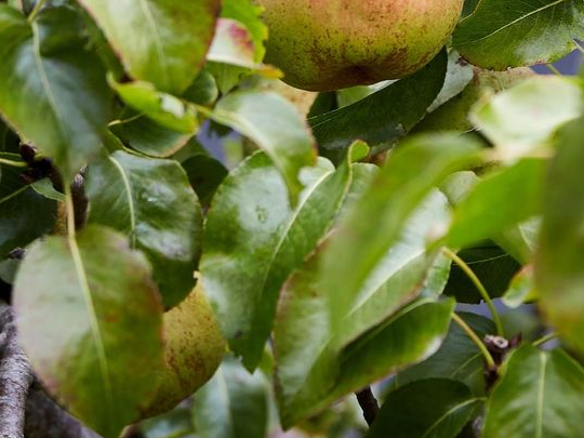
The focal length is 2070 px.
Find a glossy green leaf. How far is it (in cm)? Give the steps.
Position in the image: (91, 326)
Endpoints: (67, 237), (117, 435)
Apparent size = sqrt((117 - 67)^2 + (435 - 237)^2) = 204 px
Real size: about 5.9 cm
Distance = focal length * real size / apparent size = 2070 * 5.9 / 204 = 59.9 cm
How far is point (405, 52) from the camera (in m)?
0.764
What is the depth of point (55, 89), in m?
0.612
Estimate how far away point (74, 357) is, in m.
0.591
